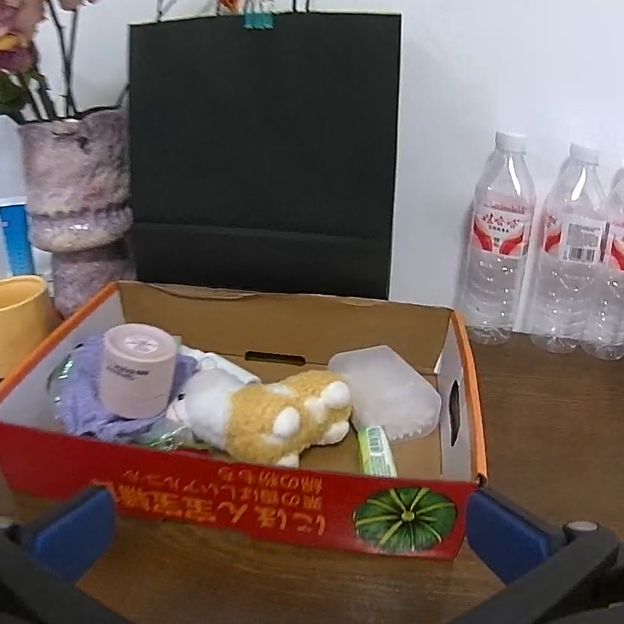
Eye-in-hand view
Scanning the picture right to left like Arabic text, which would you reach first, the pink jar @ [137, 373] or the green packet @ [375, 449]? The green packet
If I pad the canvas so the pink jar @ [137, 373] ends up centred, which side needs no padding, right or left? Right
